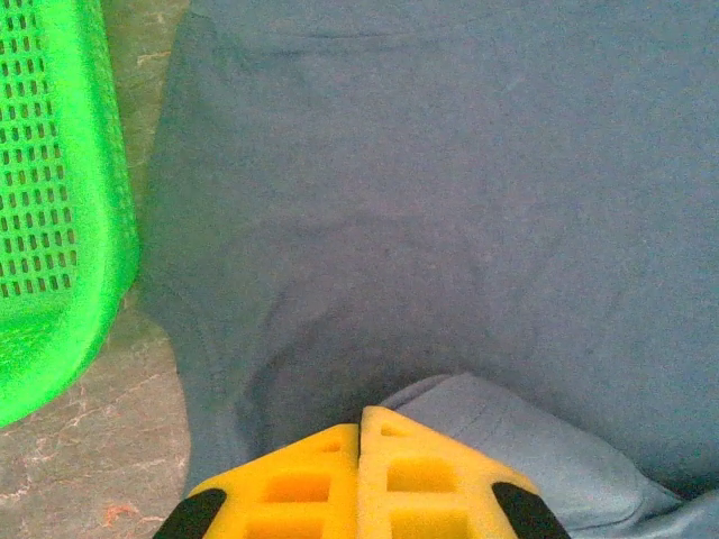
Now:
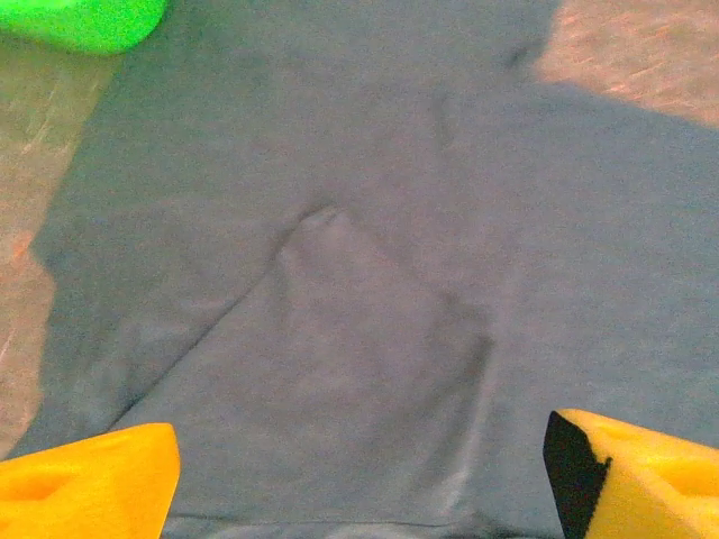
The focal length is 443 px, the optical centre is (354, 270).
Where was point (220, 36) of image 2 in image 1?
[200, 241]
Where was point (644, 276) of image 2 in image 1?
out of view
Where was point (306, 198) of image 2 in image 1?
[344, 366]
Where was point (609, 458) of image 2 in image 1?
on the gripper
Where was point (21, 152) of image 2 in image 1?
[74, 427]
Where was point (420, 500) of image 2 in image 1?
out of view
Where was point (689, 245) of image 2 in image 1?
out of view
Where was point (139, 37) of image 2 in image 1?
[129, 284]
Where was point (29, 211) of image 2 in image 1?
[103, 478]
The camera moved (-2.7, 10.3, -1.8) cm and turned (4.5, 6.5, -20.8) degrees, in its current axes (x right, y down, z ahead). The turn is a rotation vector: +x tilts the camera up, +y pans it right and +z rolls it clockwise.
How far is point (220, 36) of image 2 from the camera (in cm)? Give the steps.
Same point in image 1: (200, 241)
Lens distortion: small
With the camera's turn undone = (200, 241) rotated by (-4.5, -6.5, 20.8) degrees = (159, 211)
Shift in y = 211 − 36 = 175 px
Pixels from centre = 211 − 270 = -59 px
Depth = (focal length × move down − pixels from centre × move ahead) / shift = (443 × 10.3 − (-59) × (-1.8)) / 175 = (4562.9 − 106.2) / 175 = 4456.7 / 175 = 25.5 cm
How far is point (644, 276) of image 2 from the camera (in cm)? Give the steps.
Same point in image 1: out of view, so can't triangulate
Depth by eye ≈ 28.1 cm
